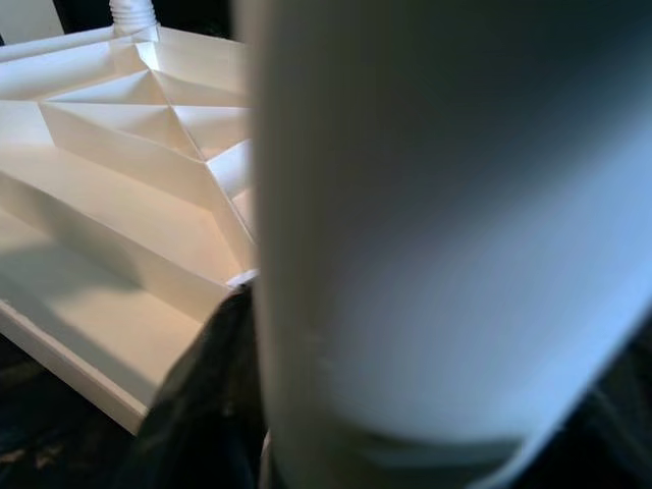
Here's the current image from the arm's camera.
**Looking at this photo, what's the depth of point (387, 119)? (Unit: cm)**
7.2 cm

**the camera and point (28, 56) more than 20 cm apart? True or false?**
true

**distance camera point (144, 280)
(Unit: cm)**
13.9 cm

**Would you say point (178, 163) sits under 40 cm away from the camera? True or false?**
true

